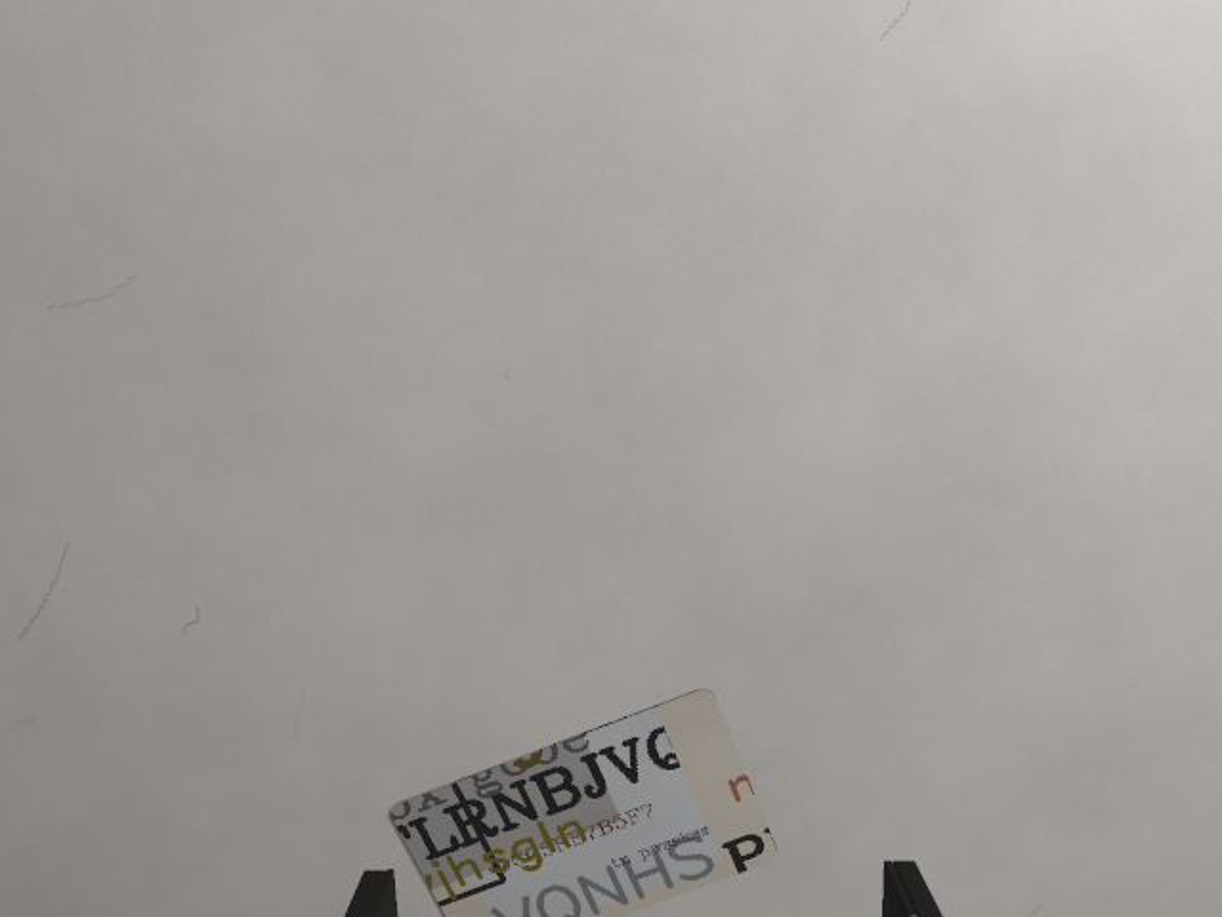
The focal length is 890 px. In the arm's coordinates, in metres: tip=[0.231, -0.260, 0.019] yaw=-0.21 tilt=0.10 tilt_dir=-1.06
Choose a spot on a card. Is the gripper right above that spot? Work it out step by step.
Card: at (594, 820)
Where the gripper would land: (623, 761)
Offset right in the picture ≈ -0.008 m
Offset up in the picture ≈ -0.017 m
Picture right, in the arm's axes = (cos(yaw), sin(yaw)) = (cos(-0.21), sin(-0.21)) = (0.978, -0.208)
Picture up, in the arm's axes = (-sin(yaw), cos(yaw)) = (0.208, 0.978)
Move = offset right * picture right + offset up * picture up = -0.008 * (0.978, -0.208) + (-0.017) * (0.208, 0.978) = (-0.011, -0.015) m
Target = tip + move = (0.231, -0.260) + (-0.011, -0.015) = (0.220, -0.275) m
Length of the move = sqrt((-0.011)^2 + (-0.015)^2) = 0.019 m
Lined up (within 0.02 m)? 0.019 < 0.02, so yes
